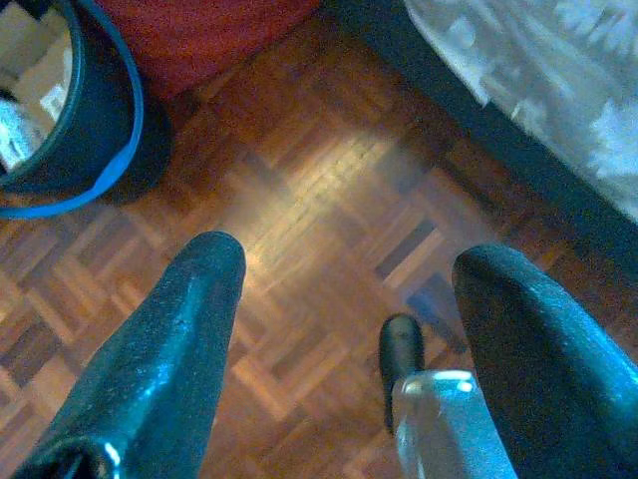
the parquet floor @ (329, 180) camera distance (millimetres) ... 693
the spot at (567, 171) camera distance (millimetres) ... 486
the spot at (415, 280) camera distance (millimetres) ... 664
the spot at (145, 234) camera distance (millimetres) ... 729
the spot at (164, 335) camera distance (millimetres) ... 59
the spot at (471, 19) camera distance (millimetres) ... 408
